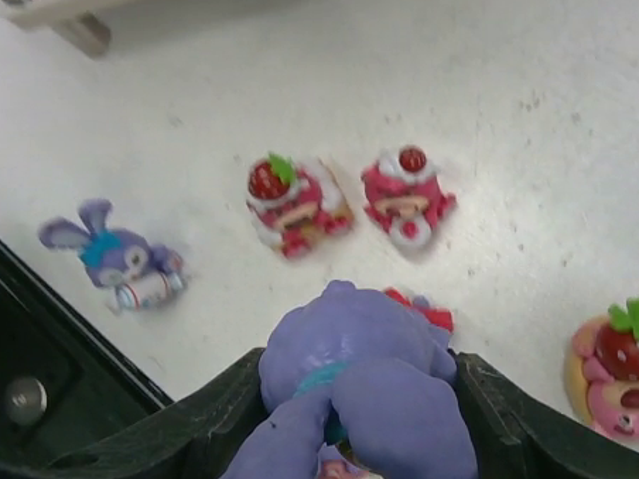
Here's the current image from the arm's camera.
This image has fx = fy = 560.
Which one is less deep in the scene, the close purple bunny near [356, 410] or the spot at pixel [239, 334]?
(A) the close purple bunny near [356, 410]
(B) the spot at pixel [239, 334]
(A)
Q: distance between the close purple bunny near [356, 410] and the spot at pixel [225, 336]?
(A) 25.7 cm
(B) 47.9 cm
(A)
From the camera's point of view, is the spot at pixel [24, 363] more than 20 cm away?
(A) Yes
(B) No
(A)
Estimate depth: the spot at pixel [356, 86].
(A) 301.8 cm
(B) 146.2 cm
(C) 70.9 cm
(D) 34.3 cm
(D)
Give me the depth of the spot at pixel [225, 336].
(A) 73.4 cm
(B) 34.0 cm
(B)
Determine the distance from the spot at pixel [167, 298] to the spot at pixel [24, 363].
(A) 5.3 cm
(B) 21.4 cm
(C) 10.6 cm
(C)
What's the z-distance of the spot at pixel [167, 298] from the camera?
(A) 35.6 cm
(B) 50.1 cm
(A)
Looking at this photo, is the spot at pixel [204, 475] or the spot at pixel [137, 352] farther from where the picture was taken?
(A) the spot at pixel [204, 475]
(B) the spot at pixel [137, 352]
(B)
